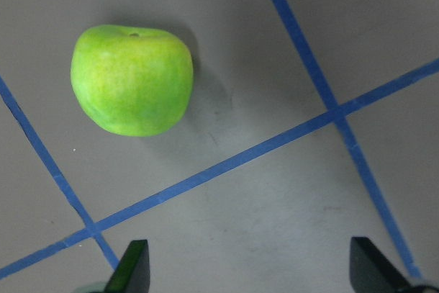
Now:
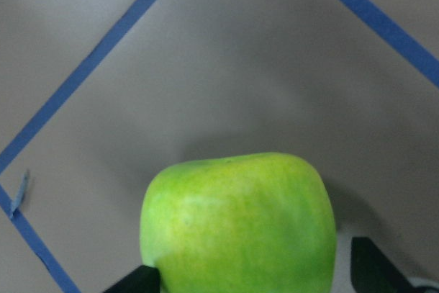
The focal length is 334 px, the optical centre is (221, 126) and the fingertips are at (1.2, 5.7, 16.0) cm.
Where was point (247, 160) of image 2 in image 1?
[147, 38]
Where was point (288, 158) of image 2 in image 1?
[172, 42]
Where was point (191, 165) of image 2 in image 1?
[111, 32]
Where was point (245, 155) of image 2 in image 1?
[148, 30]
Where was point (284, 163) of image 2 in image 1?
[168, 45]
